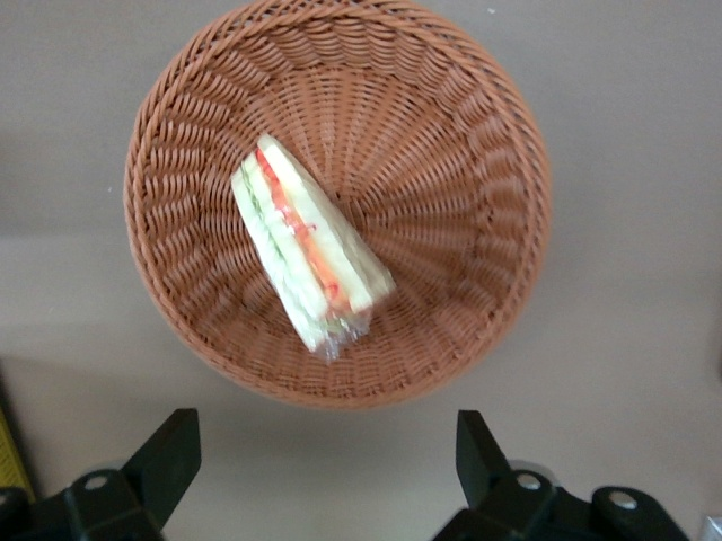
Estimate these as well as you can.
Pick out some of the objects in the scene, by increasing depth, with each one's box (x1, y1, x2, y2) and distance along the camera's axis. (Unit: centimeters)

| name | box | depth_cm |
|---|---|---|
| wrapped sandwich | [231, 135, 395, 360] | 25.0 |
| brown wicker basket | [125, 0, 551, 409] | 32.1 |

